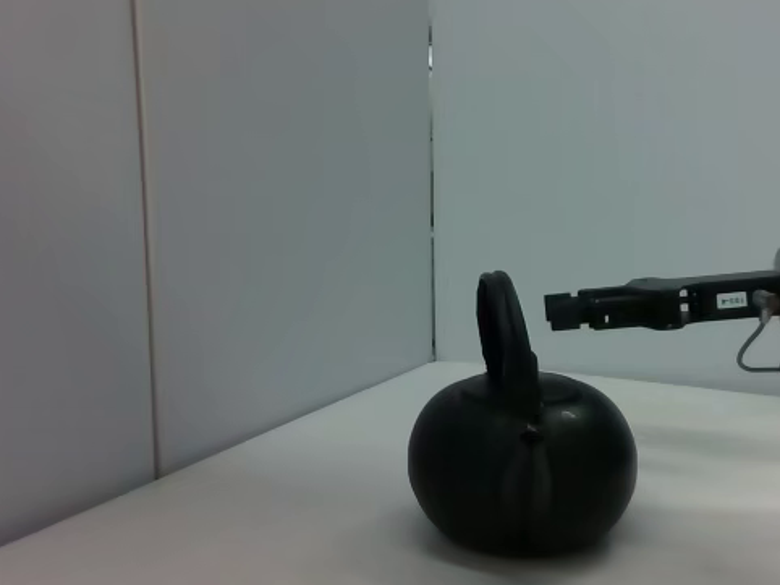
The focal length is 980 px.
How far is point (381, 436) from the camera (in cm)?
77.4
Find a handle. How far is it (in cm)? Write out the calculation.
Pixel: (512, 363)
Edge pixels: (489, 275), (524, 415)
Size in the image = √((524 − 489)² + (415 − 275)²) = 144 px
Real size ≈ 8.1 cm
Distance = focal length × real size ÷ size in the image = 980 × 8.1 ÷ 144 = 55.1 cm
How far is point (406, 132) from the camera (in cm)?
95.4
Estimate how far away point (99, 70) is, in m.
0.62
